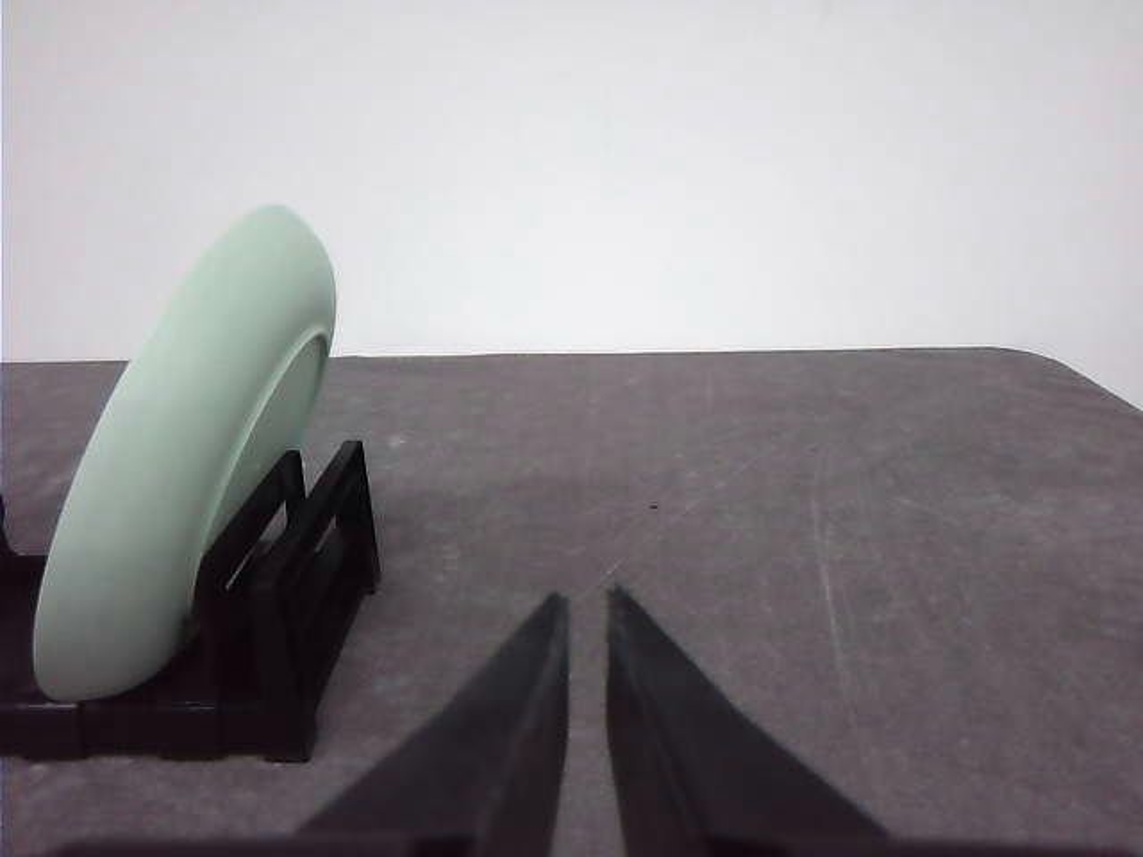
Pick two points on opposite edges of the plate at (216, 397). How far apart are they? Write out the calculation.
Real span ≈ 17.7 cm
Opposite edges: (44, 693), (311, 235)
Apparent span = √((311 − 44)² + (693 − 235)²) = 530 px
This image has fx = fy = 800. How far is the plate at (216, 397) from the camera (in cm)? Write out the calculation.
Depth = focal length × real span ÷ apparent span = 800 × 17.7 ÷ 530 = 26.7 cm
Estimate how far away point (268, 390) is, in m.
0.274
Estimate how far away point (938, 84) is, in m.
0.666
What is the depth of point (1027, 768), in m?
0.297
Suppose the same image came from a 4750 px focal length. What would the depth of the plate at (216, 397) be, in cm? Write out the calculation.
Depth = focal length × real span ÷ apparent span = 4750 × 17.7 ÷ 530 = 158.6 cm
